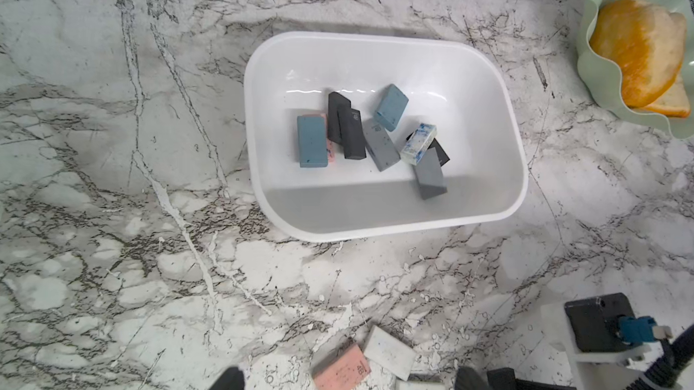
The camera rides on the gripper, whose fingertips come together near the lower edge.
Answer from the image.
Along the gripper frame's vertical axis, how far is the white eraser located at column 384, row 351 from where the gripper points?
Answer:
Down: 14.8 cm
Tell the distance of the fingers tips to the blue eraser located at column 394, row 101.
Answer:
28.1 cm
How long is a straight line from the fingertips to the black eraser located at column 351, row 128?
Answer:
23.8 cm
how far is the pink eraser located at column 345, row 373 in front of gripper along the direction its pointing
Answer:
11.5 cm
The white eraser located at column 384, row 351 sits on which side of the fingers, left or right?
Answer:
Right
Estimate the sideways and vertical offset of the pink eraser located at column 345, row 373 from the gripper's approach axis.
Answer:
Right: 0.1 cm and down: 15.2 cm
